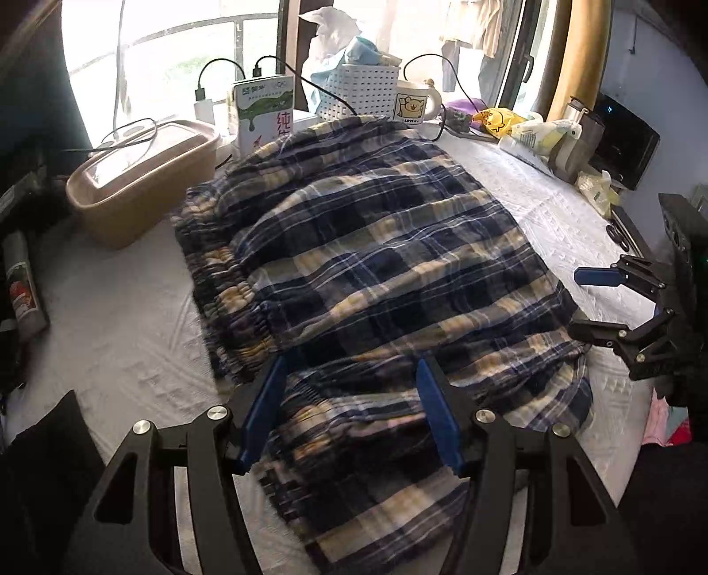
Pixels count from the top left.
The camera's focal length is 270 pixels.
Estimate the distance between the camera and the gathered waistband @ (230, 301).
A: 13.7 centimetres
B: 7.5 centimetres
A
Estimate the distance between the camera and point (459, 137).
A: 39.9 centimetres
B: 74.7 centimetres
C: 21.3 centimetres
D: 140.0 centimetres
A
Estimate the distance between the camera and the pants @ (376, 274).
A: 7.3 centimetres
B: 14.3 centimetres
B
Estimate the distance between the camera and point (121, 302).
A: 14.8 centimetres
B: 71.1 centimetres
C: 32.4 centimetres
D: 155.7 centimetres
A
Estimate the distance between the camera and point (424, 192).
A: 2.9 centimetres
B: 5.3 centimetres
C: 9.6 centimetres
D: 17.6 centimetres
D
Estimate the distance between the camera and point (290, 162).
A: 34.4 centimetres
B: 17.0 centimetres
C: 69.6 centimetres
B
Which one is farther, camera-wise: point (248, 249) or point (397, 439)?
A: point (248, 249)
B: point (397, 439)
A
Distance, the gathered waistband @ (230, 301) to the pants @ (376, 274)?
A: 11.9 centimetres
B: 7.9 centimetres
B
